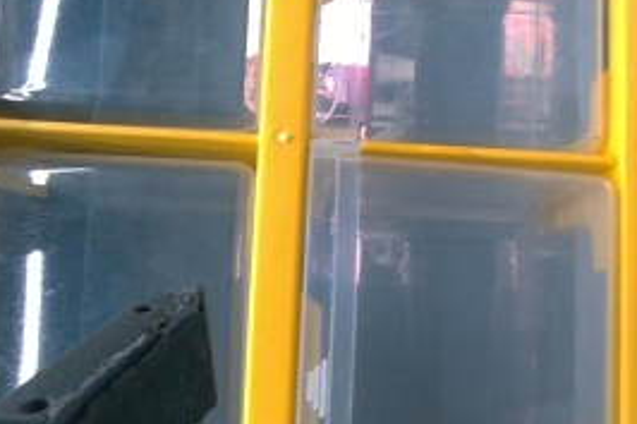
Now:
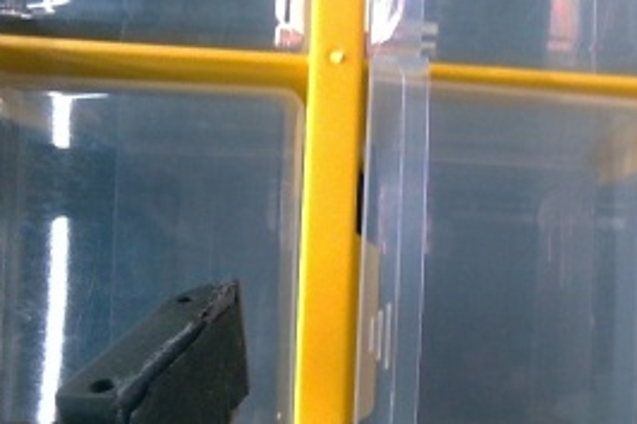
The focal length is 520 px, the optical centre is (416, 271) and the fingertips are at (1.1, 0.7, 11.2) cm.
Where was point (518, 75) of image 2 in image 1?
[447, 151]
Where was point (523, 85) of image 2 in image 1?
[452, 159]
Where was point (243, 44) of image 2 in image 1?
[202, 123]
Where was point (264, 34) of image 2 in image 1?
[222, 114]
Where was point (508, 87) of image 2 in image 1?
[439, 161]
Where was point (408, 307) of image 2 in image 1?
[341, 362]
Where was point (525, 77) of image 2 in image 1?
[454, 153]
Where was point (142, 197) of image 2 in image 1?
[110, 261]
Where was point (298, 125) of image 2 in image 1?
[250, 194]
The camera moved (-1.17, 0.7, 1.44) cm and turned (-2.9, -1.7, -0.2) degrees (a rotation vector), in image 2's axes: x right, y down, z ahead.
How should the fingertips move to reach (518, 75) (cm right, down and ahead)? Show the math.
In image 1: (447, 151)
Lens distortion: small
Corrected for the turn = (447, 151) rotated by (2.9, 1.7, 0.2) degrees = (464, 123)
Shift in x = 464 - 518 = -54 px
Pixels from centre = 464 - 416 = 48 px
Depth = (focal length * move right - pixels from centre * move ahead) / shift = (520 * (-1.17) - 48 * 1.44) / (-54) = (-608.4 - 69.12) / (-54) = -677.52 / (-54) = 12.5 cm
Right of the camera = (x - centre x) * depth / focal length = (518 - 416) * 12.5 / 520 = 2.5 cm
Down from the camera = (y - centre y) * depth / focal length = (75 - 271) * 12.5 / 520 = -4.7 cm
From the fingertips = (right, down, depth) - fingertips = (2.5, -4.7, 12.5) - (1.1, 0.7, 11.2) = (1.4, -5.4, 1.3) cm
If I closed now, would that point be between the fingertips? no
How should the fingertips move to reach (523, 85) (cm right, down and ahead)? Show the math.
In image 1: (452, 159)
Lens distortion: small
Corrected for the turn = (452, 159) rotated by (2.9, 1.7, 0.2) degrees = (469, 131)
Shift in x = 469 - 523 = -54 px
Pixels from centre = 469 - 416 = 53 px
Depth = (focal length * move right - pixels from centre * move ahead) / shift = (520 * (-1.17) - 53 * 1.44) / (-54) = (-608.4 - 76.32) / (-54) = -684.72 / (-54) = 12.7 cm
Right of the camera = (x - centre x) * depth / focal length = (523 - 416) * 12.7 / 520 = 2.6 cm
Down from the camera = (y - centre y) * depth / focal length = (85 - 271) * 12.7 / 520 = -4.5 cm
From the fingertips = (right, down, depth) - fingertips = (2.6, -4.5, 12.7) - (1.1, 0.7, 11.2) = (1.5, -5.2, 1.5) cm
If I closed now, would that point be between the fingertips? no
